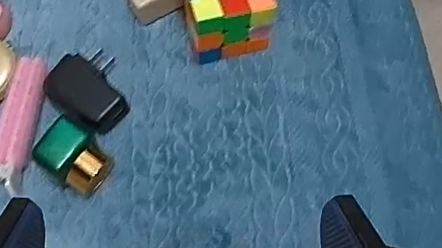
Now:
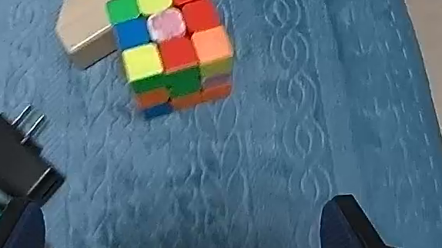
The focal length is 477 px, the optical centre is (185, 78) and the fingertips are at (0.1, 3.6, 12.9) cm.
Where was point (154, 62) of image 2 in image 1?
[216, 8]
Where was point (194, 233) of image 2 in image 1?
[239, 154]
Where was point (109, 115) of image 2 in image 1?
[168, 60]
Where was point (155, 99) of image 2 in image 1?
[212, 43]
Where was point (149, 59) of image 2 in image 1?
[212, 6]
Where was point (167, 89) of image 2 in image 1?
[222, 33]
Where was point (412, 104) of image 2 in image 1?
[412, 61]
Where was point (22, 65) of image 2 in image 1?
[91, 20]
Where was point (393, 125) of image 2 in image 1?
[399, 76]
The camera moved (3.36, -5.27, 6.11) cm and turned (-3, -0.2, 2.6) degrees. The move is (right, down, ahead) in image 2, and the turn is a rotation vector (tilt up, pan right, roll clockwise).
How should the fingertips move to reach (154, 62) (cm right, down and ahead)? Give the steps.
Match in image 1: (216, 8)
Lens distortion: small
Corrected for the turn = (216, 8) rotated by (3, 0.2, -2.6) degrees = (214, -19)
Shift in y = -19 - 62 = -81 px
Pixels from centre = -19 - 78 = -97 px
Depth = (focal length * move down - pixels from centre * move ahead) / shift = (477 * (-5.27) - (-97) * 6.11) / (-81) = (-2513.79 - (-592.67)) / (-81) = -1921.12 / (-81) = 23.7 cm
Right of the camera = (x - centre x) * depth / focal length = (154 - 185) * 23.7 / 477 = -1.5 cm
Down from the camera = (y - centre y) * depth / focal length = (62 - 78) * 23.7 / 477 = -0.8 cm
From the fingertips = (right, down, depth) - fingertips = (-1.5, -0.8, 23.7) - (0.1, 3.6, 12.9) = (-1.6, -4.4, 10.8) cm
Between the fingers? no
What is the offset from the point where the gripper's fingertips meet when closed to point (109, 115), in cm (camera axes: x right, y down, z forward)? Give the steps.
Match in image 1: (168, 60)
Lens distortion: small
Corrected for the turn = (168, 60) rotated by (3, 0.2, -2.6) degrees = (168, 36)
Shift in y = 36 - 115 = -79 px
Pixels from centre = 36 - 78 = -42 px
Depth = (focal length * move down - pixels from centre * move ahead) / shift = (477 * (-5.27) - (-42) * 6.11) / (-79) = (-2513.79 - (-256.62)) / (-79) = -2257.17 / (-79) = 28.6 cm
Right of the camera = (x - centre x) * depth / focal length = (109 - 185) * 28.6 / 477 = -4.6 cm
Down from the camera = (y - centre y) * depth / focal length = (115 - 78) * 28.6 / 477 = 2.2 cm
From the fingertips = (right, down, depth) - fingertips = (-4.6, 2.2, 28.6) - (0.1, 3.6, 12.9) = (-4.7, -1.4, 15.7) cm
Between the fingers? no
